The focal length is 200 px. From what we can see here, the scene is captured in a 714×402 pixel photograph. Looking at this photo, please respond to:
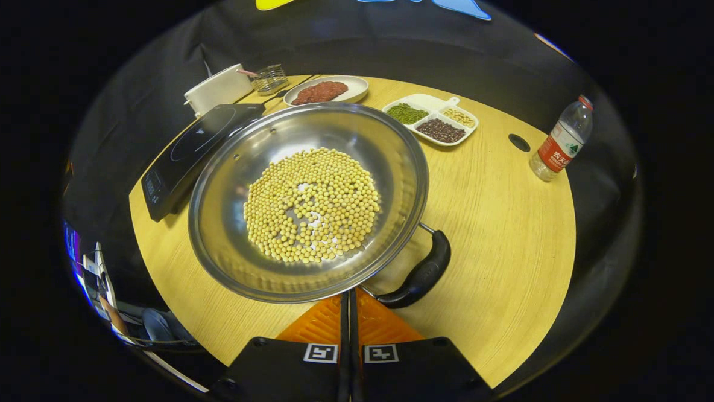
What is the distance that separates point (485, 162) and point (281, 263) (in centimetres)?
32.3

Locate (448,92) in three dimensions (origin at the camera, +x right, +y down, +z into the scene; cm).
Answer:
(24.9, -33.4, 40.4)

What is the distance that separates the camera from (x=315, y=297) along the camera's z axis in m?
0.110

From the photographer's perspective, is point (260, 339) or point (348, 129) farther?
point (348, 129)

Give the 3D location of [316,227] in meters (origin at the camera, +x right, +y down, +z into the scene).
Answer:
(-0.043, 0.032, 0.199)

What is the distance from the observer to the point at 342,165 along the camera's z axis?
235 millimetres

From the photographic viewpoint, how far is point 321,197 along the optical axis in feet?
0.710

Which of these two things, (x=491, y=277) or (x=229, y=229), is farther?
(x=229, y=229)

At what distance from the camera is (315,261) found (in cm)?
17.8

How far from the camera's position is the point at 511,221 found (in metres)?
0.196

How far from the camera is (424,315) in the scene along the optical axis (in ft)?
0.507

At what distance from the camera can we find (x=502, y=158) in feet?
0.837

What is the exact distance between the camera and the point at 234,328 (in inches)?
5.90

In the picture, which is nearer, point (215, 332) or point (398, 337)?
point (398, 337)

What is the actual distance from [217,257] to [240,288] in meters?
0.056

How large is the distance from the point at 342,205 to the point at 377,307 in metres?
0.127

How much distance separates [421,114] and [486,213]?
0.746 feet

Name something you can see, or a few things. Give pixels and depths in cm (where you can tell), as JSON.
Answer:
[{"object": "white toaster", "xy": [219, 88], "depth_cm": 40.3}, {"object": "black induction cooktop", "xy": [195, 142], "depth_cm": 29.5}, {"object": "wire basket", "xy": [271, 77]}, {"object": "steel pot", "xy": [307, 200], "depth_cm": 21.6}, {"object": "water bottle", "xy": [559, 145]}]
